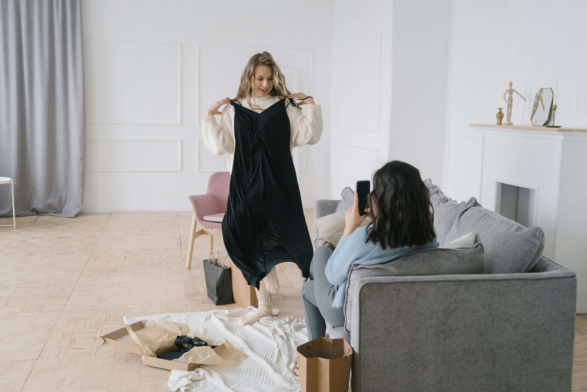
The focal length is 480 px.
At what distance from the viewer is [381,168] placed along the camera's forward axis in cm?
155

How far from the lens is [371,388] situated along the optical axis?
4.93 ft

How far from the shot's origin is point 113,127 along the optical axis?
5430mm

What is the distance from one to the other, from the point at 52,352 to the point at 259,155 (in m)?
1.36

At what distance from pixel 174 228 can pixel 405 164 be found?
3696mm

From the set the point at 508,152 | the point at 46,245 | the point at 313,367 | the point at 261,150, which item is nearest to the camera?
the point at 313,367

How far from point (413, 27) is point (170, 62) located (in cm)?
276

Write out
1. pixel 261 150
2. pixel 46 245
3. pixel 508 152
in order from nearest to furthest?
1. pixel 261 150
2. pixel 508 152
3. pixel 46 245

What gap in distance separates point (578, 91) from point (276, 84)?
5.89ft

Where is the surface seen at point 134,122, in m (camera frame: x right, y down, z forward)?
(-1.82, -0.84, 5.46)

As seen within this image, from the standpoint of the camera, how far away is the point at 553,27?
3.00 meters

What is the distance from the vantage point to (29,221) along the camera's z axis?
16.3 feet

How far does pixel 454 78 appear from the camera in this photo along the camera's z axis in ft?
13.5

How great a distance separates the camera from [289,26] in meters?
5.65

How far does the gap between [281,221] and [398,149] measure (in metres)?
2.09

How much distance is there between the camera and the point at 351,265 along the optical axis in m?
1.59

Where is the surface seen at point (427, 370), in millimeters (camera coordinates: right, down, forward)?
(425, 552, 1515)

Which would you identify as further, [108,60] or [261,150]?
[108,60]

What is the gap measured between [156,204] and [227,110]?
11.1 ft

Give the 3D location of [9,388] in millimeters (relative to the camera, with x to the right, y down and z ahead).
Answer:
(-1140, 772, 1921)

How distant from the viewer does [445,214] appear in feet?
7.62

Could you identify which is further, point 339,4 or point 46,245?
point 339,4

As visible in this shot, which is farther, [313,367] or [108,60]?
[108,60]
